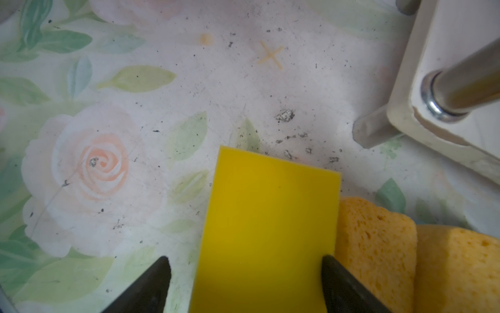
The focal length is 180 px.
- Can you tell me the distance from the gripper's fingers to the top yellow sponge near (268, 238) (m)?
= 0.020
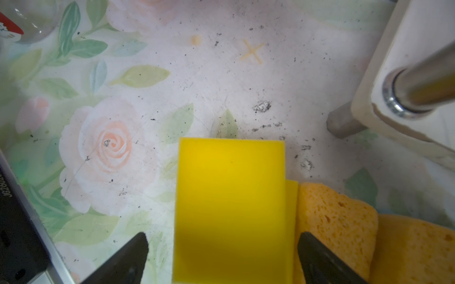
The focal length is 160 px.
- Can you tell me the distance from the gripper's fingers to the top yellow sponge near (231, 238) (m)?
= 0.008
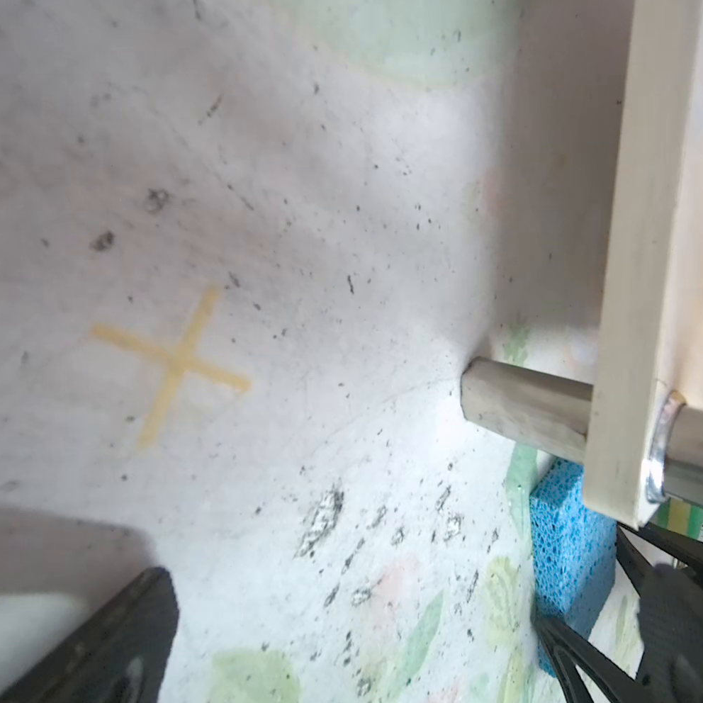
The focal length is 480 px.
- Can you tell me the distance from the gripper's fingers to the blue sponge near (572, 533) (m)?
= 0.182
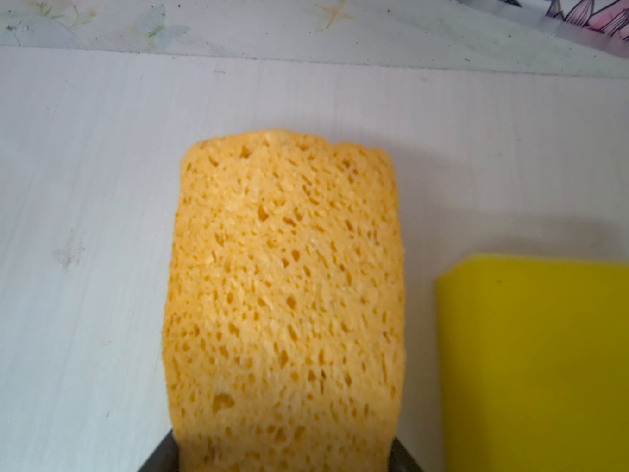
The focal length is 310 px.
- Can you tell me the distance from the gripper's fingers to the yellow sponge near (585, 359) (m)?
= 0.094
